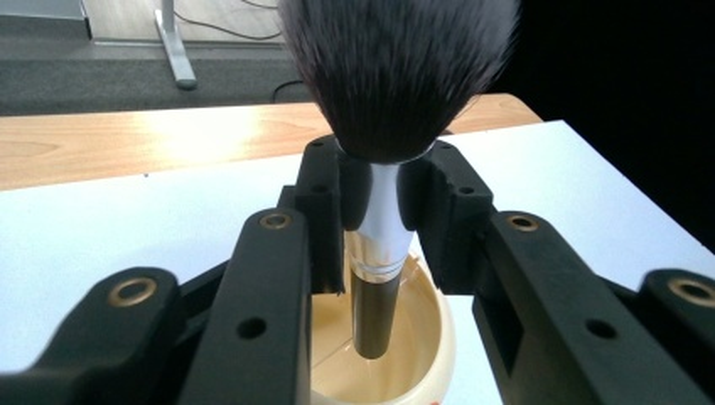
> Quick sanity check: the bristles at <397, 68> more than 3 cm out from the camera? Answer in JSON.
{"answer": true}
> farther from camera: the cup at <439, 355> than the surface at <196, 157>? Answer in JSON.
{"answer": false}
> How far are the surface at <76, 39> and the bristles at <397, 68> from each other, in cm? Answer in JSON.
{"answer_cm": 164.3}
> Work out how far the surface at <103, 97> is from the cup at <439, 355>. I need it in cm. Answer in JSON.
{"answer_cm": 138.3}
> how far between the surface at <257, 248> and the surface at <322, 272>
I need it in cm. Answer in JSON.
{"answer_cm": 2.7}
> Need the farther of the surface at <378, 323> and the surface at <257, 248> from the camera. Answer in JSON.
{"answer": "surface at <378, 323>"}
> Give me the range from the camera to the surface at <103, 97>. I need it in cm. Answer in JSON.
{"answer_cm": 116.3}
